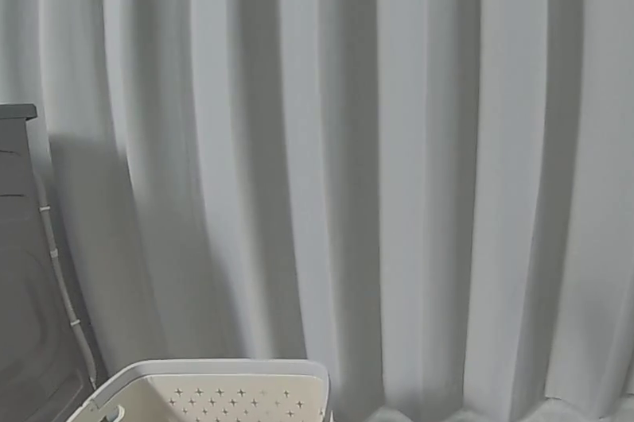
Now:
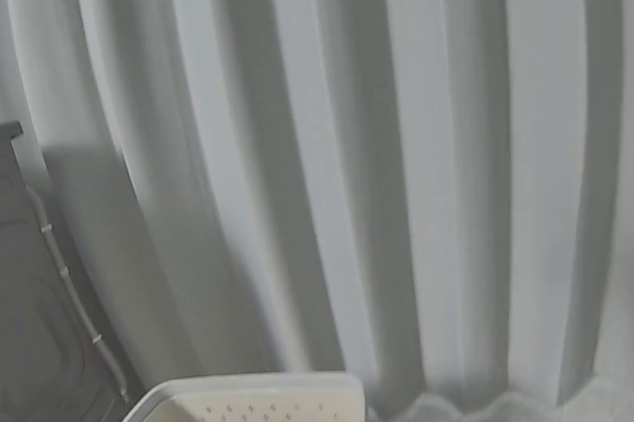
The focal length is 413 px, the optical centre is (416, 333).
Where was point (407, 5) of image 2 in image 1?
[396, 47]
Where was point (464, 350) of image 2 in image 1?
[423, 363]
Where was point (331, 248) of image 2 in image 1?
[307, 257]
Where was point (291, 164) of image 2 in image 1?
[279, 177]
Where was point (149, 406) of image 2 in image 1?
[123, 381]
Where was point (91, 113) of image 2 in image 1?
[99, 109]
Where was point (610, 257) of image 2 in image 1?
[562, 285]
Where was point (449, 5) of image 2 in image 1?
[432, 50]
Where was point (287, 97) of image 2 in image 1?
[282, 116]
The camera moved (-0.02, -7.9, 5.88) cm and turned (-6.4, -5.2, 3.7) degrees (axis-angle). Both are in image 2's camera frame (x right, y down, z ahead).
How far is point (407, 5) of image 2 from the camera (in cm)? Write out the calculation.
In image 1: (396, 47)
Lens distortion: too large to triangulate
Depth by eye ≈ 58.2 cm
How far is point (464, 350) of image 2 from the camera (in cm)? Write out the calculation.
In image 1: (423, 363)
Lens distortion: small
Corrected for the turn = (423, 363) rotated by (6.4, 5.2, -3.7) degrees = (461, 315)
Disparity in y = 315 − 350 = -35 px
Pixels from centre = 315 − 333 = -18 px
Depth = (focal length × move down − pixels from centre × move ahead) ÷ disparity = (413 × (-7.9) − (-18) × 5.88) ÷ (-35) = (-3262.7 − (-105.84)) ÷ (-35) = -3156.86 ÷ (-35) = 90.2 cm
